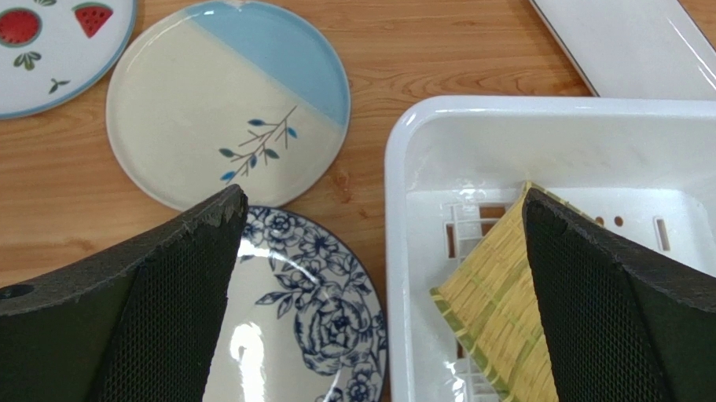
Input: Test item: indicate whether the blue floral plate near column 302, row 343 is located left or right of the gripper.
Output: Left.
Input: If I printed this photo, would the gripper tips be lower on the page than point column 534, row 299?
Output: No.
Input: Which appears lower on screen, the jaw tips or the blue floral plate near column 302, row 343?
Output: The blue floral plate near column 302, row 343.
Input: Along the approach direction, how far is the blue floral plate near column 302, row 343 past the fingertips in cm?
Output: 4.7 cm.
